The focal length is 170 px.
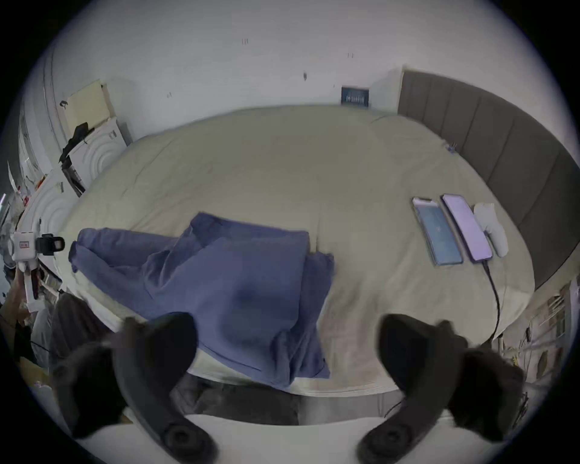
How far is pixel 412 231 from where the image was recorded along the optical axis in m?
0.23

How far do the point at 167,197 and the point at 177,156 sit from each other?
0.25m

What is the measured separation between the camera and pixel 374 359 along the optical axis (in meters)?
0.14

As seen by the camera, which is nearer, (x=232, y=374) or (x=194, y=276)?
(x=232, y=374)

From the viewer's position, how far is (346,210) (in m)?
0.26

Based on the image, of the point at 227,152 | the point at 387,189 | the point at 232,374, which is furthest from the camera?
the point at 227,152

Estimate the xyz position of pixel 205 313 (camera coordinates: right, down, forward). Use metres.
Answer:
(-0.105, 0.101, 0.181)

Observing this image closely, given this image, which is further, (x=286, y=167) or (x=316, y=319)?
(x=286, y=167)

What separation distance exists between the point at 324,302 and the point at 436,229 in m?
0.23

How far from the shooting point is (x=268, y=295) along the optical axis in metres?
0.19

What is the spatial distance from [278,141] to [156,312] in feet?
1.57

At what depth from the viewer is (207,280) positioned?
0.20 meters

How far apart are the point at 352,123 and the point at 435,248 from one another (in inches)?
21.13

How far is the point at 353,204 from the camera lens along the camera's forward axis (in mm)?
268

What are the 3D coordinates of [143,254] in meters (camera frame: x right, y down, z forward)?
(-0.264, 0.041, 0.235)

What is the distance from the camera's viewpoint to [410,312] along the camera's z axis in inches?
6.33

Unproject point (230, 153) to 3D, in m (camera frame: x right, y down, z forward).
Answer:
(-0.162, -0.214, 0.417)

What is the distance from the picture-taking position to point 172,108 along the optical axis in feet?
2.81

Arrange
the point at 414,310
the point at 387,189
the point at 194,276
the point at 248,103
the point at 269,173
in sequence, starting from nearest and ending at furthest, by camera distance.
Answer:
the point at 414,310 → the point at 194,276 → the point at 387,189 → the point at 269,173 → the point at 248,103

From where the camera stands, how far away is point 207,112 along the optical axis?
2.999 feet

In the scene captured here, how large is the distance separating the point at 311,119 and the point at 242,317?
2.209ft

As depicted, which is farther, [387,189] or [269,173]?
[269,173]

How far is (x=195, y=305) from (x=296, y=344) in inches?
5.29
